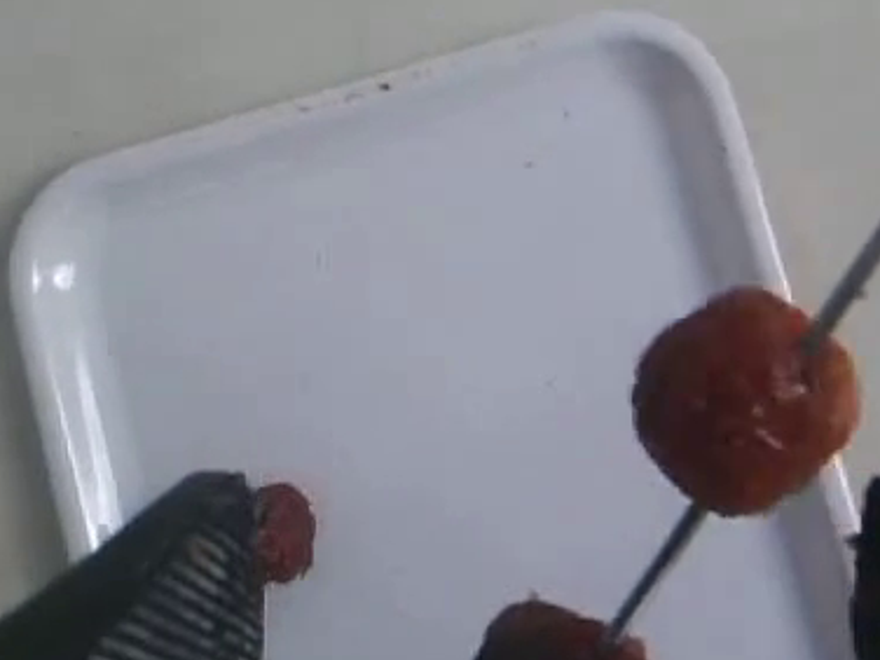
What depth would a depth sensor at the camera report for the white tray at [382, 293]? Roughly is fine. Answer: ~301 millimeters
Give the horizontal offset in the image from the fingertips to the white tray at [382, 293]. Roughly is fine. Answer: 44 millimeters to the left
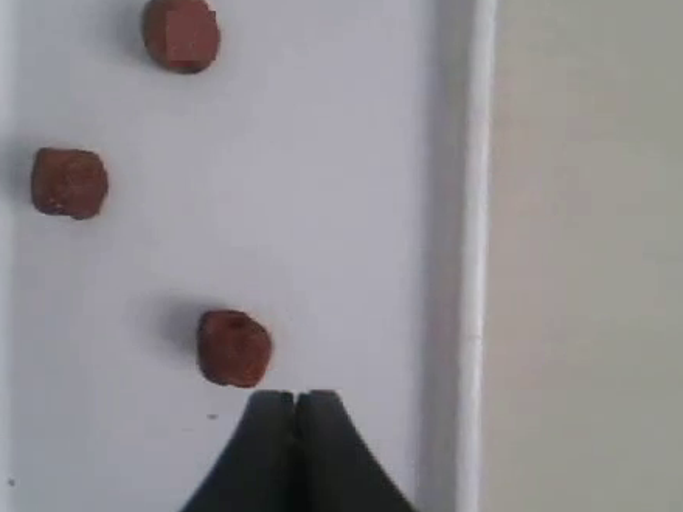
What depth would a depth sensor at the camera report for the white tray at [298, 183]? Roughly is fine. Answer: ~259 millimeters
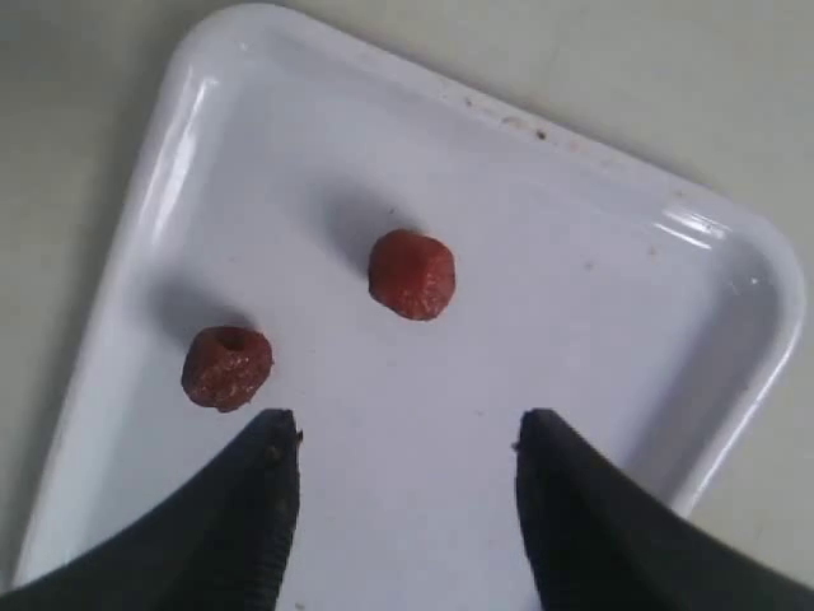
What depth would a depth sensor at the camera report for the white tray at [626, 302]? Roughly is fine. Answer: ~182 millimeters
